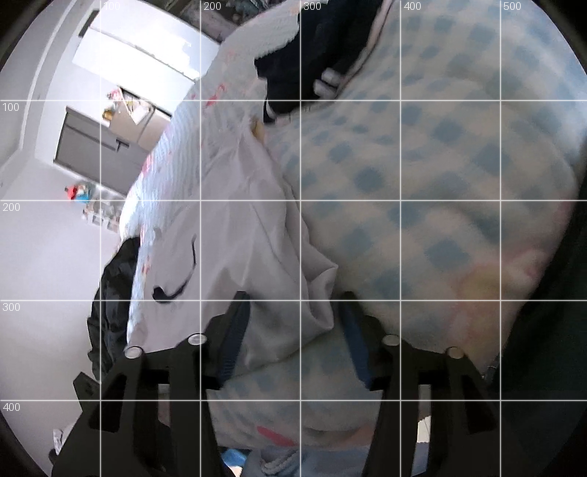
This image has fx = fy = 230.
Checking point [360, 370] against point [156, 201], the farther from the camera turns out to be point [156, 201].
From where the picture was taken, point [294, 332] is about 117mm away.
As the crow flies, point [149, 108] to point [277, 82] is 2227mm.
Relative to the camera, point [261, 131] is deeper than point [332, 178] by 117mm.
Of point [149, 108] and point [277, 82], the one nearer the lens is point [277, 82].
